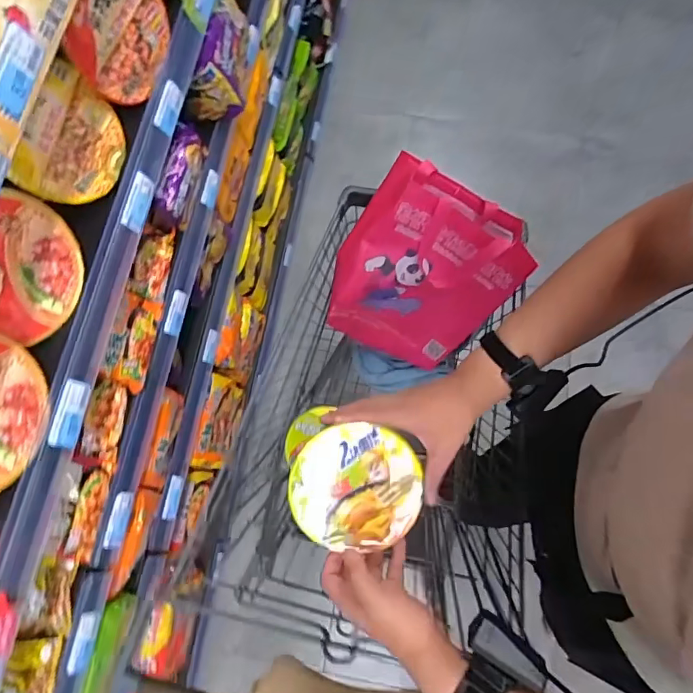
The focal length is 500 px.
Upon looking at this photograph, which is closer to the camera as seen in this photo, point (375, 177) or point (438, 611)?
point (438, 611)

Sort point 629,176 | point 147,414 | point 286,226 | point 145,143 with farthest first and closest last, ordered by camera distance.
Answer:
point 629,176, point 286,226, point 147,414, point 145,143

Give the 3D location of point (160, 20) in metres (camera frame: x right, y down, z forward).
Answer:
(-0.270, -0.474, 0.733)

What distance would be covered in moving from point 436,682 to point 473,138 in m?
1.710

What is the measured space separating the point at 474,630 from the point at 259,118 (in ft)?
3.836

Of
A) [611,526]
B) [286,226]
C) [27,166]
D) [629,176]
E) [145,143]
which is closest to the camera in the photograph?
[611,526]

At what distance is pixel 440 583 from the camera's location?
0.794m

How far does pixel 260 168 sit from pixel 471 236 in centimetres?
73.8

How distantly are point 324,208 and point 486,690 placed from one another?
4.640 feet

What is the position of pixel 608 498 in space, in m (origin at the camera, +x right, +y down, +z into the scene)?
(0.253, 0.147, 0.487)

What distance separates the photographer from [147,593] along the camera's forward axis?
40.85 inches

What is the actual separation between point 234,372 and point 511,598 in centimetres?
86.8

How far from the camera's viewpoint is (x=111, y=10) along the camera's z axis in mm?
654

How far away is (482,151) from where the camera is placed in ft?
5.807

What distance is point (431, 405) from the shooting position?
1.801 ft

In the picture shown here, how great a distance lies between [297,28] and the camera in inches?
59.34

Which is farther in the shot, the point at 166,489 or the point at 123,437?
the point at 166,489

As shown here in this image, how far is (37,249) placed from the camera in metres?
0.608

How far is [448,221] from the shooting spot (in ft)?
2.690

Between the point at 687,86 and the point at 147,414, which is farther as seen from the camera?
the point at 687,86

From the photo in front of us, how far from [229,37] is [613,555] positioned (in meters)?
1.003

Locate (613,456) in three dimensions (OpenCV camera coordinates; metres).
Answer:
(0.262, 0.108, 0.495)

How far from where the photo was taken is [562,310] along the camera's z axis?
50.8 cm
